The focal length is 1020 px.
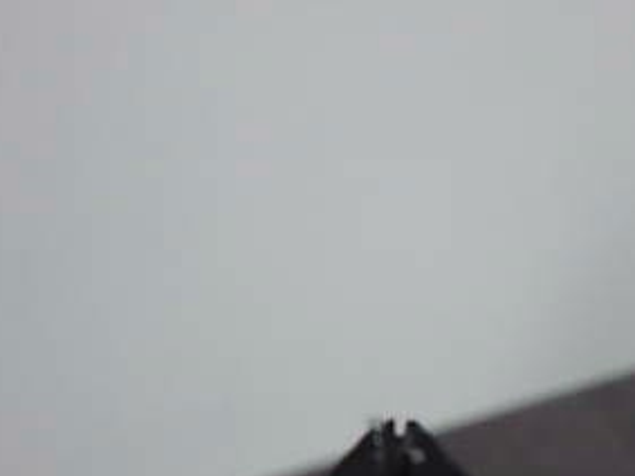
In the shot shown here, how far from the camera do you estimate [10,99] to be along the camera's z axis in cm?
75.8

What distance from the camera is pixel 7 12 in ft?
2.463

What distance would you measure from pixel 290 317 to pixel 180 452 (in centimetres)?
13.7

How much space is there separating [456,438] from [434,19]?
328 millimetres

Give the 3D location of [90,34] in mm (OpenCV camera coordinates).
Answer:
(-163, -147, 758)

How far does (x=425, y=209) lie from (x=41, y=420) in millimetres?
336

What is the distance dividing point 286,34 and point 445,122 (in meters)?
0.140

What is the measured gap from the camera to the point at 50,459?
802 mm

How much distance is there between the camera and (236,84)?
0.773 m

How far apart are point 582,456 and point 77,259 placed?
0.398 m

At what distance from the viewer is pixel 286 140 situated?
78.3 cm

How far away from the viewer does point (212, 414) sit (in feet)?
2.659

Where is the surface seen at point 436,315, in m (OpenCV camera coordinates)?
(0.096, 0.063, 0.819)

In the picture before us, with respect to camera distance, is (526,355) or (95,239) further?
(526,355)

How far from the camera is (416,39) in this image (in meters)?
0.780

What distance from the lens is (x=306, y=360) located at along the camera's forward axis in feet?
2.666

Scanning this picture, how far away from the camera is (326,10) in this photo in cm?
77.1

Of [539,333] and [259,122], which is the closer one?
[259,122]

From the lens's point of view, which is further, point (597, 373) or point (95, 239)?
point (597, 373)

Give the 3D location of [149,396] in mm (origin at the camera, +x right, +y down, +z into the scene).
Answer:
(-130, 123, 802)

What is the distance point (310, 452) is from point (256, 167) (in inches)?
9.28
